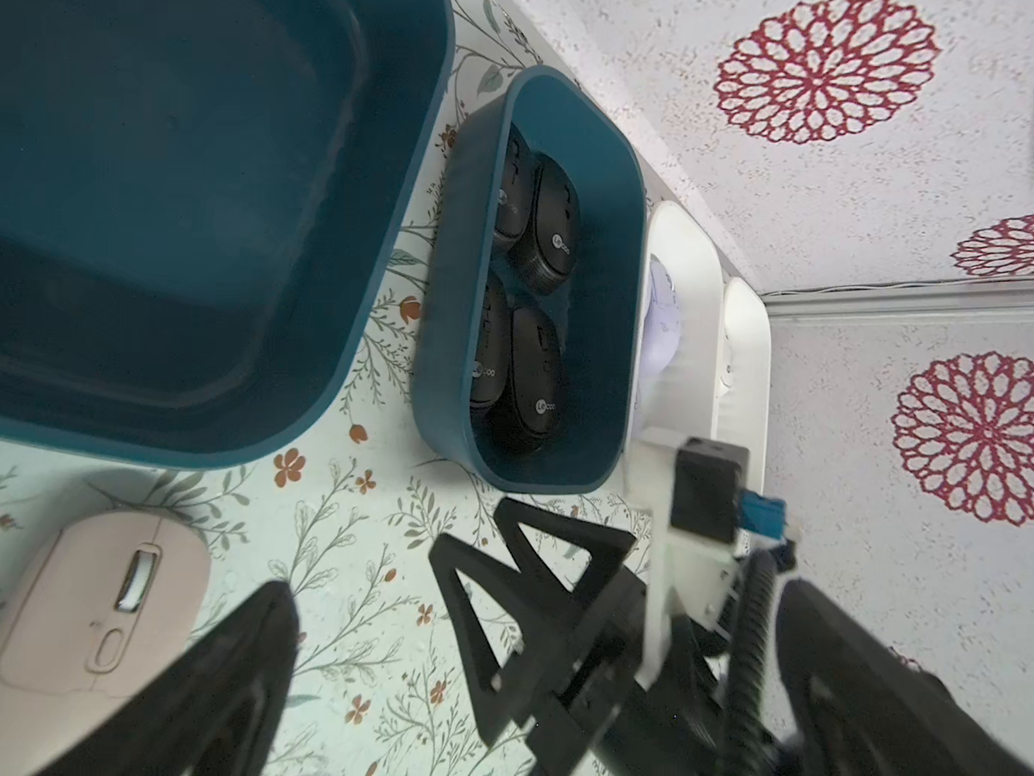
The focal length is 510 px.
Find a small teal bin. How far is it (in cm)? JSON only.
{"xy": [591, 308], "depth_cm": 40.8}
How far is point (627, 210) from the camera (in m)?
0.407
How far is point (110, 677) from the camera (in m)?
0.170
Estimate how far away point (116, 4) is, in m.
0.208
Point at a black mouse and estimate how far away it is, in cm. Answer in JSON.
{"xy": [526, 419], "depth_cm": 34.5}
